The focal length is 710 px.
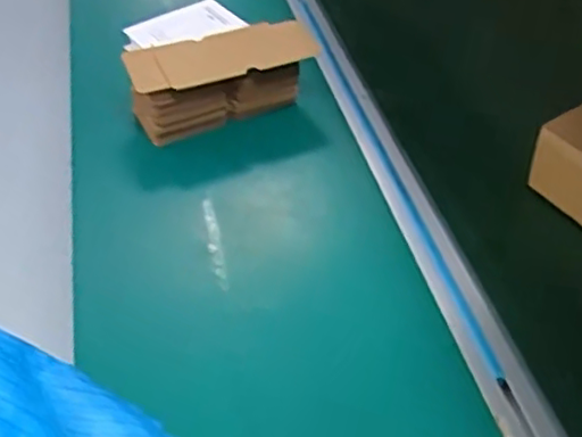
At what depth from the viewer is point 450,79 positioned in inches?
44.99

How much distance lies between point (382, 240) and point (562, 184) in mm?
198

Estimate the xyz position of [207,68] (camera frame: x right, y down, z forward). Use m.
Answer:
(-0.090, -0.161, 0.752)

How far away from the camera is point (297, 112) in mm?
832

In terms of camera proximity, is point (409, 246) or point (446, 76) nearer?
point (409, 246)

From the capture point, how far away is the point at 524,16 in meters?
1.064

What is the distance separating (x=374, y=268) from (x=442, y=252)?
0.076 meters

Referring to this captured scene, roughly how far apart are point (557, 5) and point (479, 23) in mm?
133

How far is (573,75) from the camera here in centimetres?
105.9

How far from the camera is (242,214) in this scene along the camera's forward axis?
28.24 inches

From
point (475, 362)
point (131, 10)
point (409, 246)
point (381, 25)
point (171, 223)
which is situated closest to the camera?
point (475, 362)

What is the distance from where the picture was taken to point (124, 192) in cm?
76.2

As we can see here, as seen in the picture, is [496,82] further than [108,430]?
Yes

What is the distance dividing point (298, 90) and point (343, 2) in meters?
0.536

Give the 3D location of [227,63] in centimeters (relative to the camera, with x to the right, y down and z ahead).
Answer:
(-6.9, -16.9, 75.9)

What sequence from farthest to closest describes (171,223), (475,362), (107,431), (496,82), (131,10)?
(496,82) → (131,10) → (171,223) → (475,362) → (107,431)

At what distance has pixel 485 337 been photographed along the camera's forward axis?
602 mm

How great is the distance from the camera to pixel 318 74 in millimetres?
860

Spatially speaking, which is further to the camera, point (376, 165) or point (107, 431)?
point (376, 165)

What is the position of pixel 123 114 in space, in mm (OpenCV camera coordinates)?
(-195, -123, 830)

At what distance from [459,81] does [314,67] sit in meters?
0.391

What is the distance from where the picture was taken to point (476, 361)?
0.583 metres

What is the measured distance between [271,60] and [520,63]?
0.532 metres
